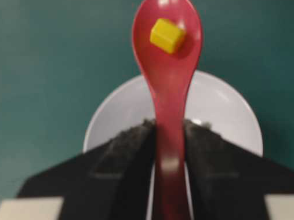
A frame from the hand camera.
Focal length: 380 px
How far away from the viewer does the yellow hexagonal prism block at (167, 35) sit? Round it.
17 centimeters.
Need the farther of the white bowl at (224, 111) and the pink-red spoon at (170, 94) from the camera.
The white bowl.
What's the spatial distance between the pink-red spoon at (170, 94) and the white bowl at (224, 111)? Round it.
20 centimeters.
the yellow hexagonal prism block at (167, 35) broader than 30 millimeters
No.
